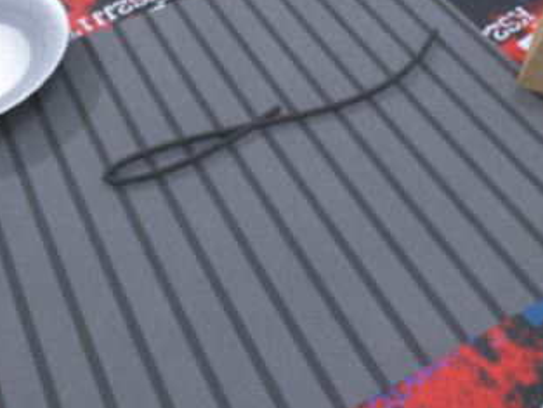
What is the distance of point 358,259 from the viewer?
0.281m

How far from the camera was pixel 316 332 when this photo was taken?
0.257 meters

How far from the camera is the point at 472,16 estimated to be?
0.398m

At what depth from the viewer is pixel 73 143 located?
0.334m

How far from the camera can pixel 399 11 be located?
403mm

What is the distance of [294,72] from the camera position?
14.49 inches

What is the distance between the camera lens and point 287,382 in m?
0.242

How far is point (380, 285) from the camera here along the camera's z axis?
0.272 m

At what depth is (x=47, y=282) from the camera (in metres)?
0.276
